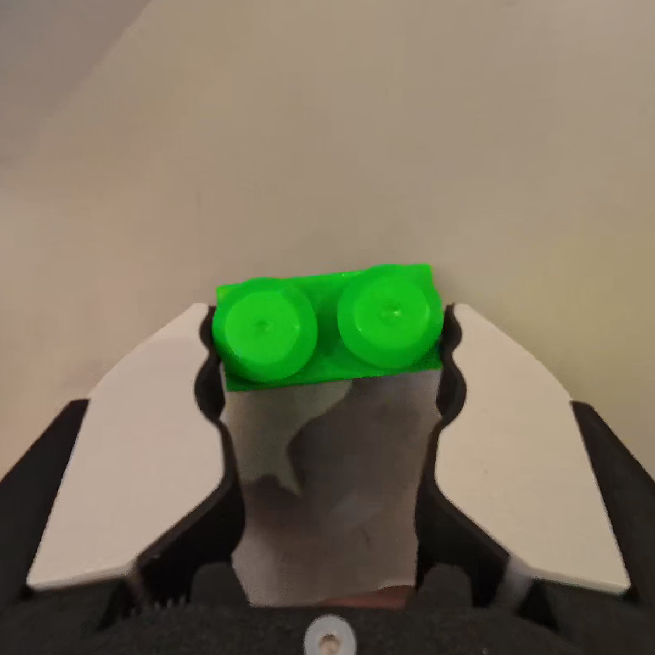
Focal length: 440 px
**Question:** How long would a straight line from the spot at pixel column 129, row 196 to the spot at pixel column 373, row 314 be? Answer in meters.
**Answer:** About 0.099 m.

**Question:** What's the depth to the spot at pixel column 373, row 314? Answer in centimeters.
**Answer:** About 10.8 cm.

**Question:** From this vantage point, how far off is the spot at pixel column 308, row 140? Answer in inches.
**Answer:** About 6.0 in.

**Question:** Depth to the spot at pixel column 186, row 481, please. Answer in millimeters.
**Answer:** About 72 mm.

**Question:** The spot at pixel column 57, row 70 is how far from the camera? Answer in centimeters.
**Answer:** About 15.6 cm.

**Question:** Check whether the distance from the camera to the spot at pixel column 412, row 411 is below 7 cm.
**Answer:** No.

